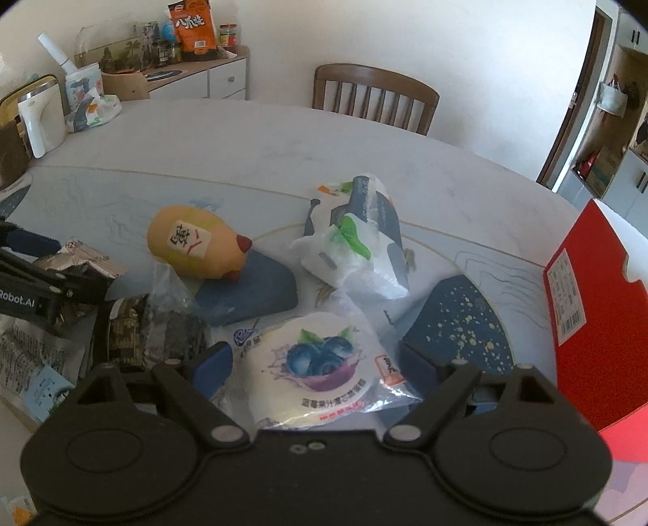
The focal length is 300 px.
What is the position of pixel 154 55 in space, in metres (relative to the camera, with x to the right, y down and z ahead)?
(-0.552, -0.754, 0.705)

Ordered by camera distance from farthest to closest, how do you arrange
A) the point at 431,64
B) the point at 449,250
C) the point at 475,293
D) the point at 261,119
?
the point at 431,64
the point at 261,119
the point at 449,250
the point at 475,293

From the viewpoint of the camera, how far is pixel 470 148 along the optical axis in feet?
3.33

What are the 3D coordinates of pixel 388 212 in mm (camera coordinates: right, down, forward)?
(55, -50, 227)

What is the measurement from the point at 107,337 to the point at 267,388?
3.88 inches

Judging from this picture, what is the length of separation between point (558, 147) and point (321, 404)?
312.1cm

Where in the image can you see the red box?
[587, 308]

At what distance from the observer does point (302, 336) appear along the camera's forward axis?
14.3 cm

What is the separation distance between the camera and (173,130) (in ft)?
1.30

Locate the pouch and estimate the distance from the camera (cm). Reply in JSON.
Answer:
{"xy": [357, 239], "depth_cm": 19.0}

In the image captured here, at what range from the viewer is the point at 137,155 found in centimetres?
33.9

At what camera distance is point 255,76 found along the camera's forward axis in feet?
3.25

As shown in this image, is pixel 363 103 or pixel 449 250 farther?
pixel 363 103

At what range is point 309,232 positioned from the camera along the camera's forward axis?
249 mm

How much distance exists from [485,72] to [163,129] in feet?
3.49

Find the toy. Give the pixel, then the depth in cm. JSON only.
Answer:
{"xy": [195, 247], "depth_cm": 17.8}

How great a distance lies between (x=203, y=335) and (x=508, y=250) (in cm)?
30.9

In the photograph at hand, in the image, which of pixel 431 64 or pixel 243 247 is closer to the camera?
pixel 243 247

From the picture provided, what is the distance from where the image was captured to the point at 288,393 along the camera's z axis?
12.4 cm

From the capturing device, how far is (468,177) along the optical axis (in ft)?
1.29

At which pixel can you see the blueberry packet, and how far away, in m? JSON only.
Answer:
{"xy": [320, 372], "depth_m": 0.129}
